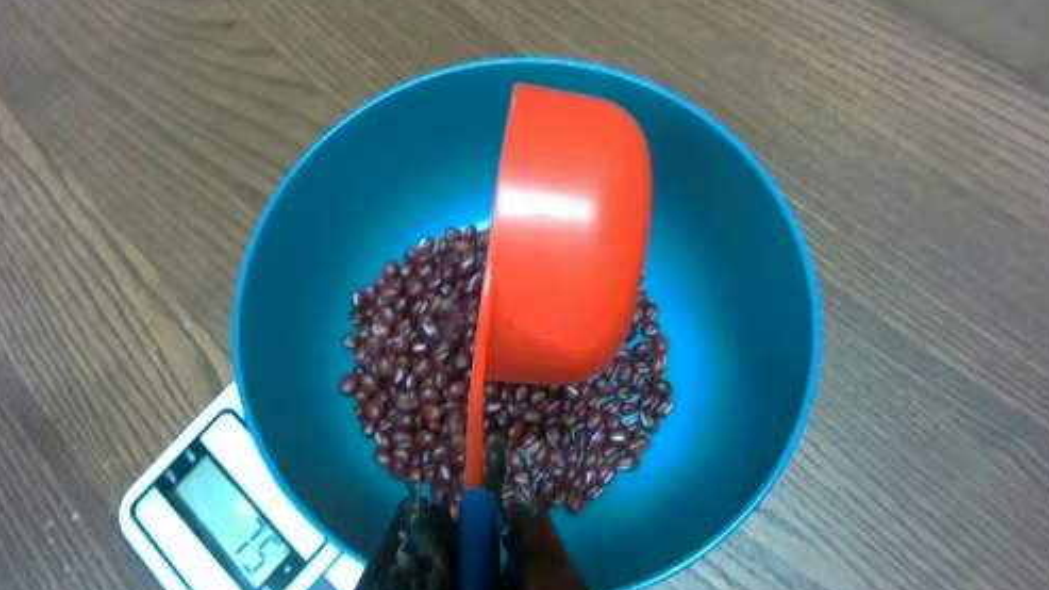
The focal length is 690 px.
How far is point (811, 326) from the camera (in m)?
0.188
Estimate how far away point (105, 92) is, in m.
0.369
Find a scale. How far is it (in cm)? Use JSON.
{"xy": [252, 571], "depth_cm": 25.5}
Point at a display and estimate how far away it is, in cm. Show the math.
Location: (237, 529)
Opposite edges: (187, 473), (273, 571)
Apparent span = √((273 − 187)² + (571 − 473)²) = 130 px
Physical span ≈ 5.2 cm
Depth = focal length × physical span ÷ apparent span = 690 × 5.2 ÷ 130 = 27.6 cm
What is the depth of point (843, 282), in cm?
30.7
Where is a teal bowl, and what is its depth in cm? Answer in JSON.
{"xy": [388, 182], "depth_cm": 25.3}
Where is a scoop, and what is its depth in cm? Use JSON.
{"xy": [573, 184], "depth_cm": 13.6}
